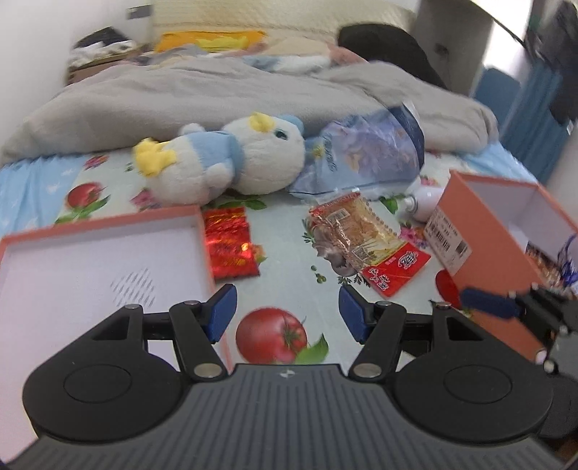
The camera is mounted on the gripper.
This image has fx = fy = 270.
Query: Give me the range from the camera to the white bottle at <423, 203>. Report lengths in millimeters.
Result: 379
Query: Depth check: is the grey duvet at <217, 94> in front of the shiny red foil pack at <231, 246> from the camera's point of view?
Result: no
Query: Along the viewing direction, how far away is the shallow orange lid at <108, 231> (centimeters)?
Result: 28.7
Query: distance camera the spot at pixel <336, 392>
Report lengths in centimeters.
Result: 5.2
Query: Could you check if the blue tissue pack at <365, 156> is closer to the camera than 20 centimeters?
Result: no
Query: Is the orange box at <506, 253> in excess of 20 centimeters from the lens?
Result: yes
